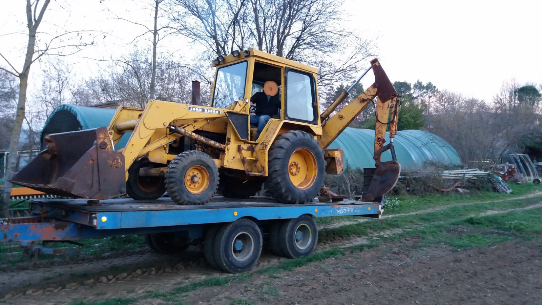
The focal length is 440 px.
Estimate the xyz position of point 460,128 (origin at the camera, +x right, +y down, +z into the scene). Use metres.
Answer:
(10.35, -1.29, 23.92)

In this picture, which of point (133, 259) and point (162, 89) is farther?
point (162, 89)

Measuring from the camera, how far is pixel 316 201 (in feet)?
30.8

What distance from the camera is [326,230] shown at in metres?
10.2

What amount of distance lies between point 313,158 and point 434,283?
3.15 m

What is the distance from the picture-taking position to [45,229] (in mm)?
5168

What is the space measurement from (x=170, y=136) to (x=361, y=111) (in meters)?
4.41

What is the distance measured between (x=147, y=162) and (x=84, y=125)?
5724 millimetres

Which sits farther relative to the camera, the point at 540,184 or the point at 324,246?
the point at 540,184

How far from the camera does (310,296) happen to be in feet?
17.7

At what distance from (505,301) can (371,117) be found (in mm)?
28935

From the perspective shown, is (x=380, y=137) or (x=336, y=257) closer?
(x=336, y=257)

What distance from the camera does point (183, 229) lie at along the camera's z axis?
20.9 ft

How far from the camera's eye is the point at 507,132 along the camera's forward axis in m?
24.0

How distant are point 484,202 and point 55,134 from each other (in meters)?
15.1

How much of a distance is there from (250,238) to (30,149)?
16137 mm

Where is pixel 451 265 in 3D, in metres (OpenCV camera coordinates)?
(2.82, 1.76, 6.83)

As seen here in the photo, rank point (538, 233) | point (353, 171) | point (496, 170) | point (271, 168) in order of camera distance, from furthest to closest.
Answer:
1. point (496, 170)
2. point (353, 171)
3. point (538, 233)
4. point (271, 168)

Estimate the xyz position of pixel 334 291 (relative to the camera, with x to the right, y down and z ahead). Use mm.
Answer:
(803, 1772, 5566)

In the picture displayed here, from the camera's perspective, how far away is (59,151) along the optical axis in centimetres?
611

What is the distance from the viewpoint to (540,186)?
2316 cm

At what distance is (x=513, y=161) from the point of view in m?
26.0

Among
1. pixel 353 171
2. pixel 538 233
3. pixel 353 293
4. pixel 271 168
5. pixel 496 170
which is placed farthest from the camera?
pixel 496 170
